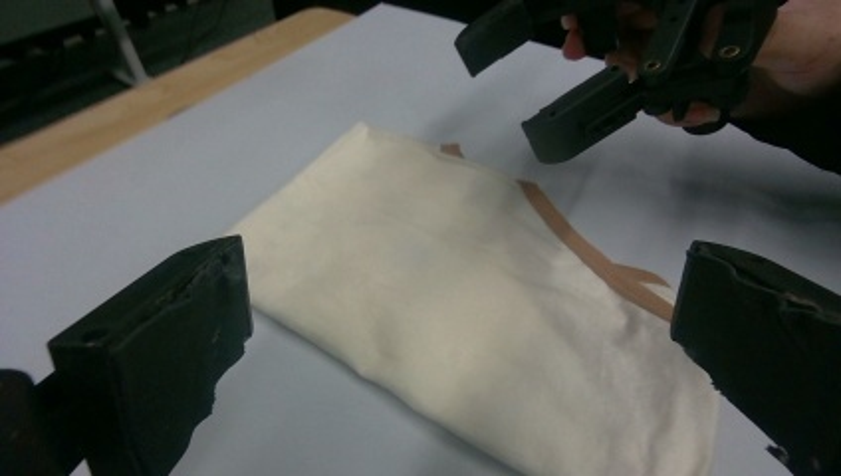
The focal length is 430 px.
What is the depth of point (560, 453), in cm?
15.3
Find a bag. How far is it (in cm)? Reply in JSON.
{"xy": [467, 306], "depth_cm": 20.0}
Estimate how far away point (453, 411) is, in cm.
16.7
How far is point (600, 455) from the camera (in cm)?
15.0
